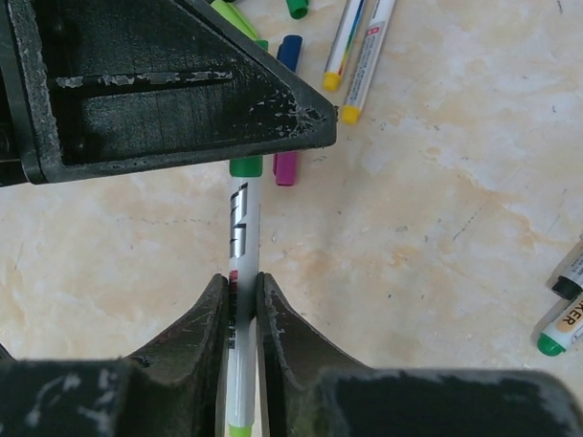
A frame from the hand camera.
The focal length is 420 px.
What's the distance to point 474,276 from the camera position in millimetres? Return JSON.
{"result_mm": 218}
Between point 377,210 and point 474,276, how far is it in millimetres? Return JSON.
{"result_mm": 59}
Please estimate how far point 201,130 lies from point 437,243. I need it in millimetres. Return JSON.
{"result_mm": 153}
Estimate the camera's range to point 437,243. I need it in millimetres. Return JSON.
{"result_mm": 224}
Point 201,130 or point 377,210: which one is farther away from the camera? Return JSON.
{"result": "point 377,210"}
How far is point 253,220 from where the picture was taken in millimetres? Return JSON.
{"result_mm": 139}
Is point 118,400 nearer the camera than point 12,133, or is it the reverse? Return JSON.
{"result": "point 118,400"}
